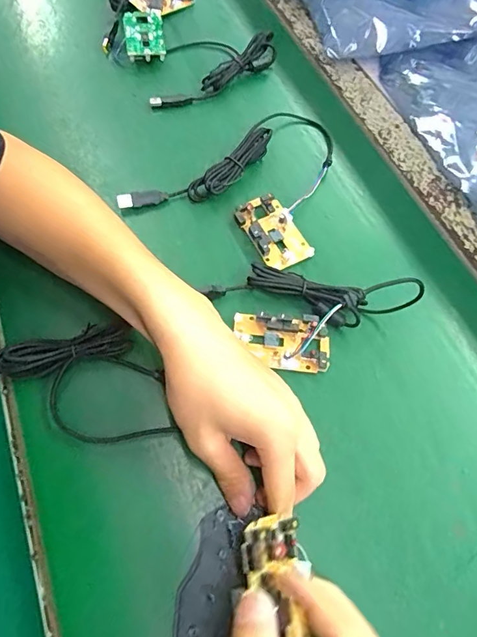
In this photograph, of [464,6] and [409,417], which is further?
[464,6]

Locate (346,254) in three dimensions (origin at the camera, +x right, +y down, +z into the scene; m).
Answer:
(0.101, -0.062, 0.411)

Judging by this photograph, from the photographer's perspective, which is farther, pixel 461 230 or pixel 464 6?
pixel 464 6

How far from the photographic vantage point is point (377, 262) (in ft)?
1.336

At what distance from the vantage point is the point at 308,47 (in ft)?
1.735

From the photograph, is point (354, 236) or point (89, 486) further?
point (354, 236)

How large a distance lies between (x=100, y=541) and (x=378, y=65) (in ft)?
1.864

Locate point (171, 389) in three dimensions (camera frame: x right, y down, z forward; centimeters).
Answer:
(-4.3, 4.4, 28.4)

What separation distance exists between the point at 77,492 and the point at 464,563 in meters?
0.267

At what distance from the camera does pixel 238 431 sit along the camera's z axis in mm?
275

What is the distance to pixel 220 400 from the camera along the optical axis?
0.273 m

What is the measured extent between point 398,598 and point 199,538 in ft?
0.442

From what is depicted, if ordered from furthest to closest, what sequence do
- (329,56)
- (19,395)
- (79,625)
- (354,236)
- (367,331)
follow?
(329,56) → (354,236) → (367,331) → (19,395) → (79,625)

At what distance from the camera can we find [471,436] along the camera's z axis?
0.356m

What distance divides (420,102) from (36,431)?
51.2cm

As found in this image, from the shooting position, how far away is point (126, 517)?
0.313 metres

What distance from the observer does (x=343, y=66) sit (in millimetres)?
515

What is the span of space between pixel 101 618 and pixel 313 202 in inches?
14.61

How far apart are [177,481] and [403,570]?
0.162m

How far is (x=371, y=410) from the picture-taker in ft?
1.186

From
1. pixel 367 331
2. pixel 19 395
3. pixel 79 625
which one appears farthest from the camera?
pixel 367 331

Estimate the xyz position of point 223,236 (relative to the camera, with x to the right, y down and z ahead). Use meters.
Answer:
(-0.014, -0.078, 0.410)

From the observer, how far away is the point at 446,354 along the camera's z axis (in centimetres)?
37.9
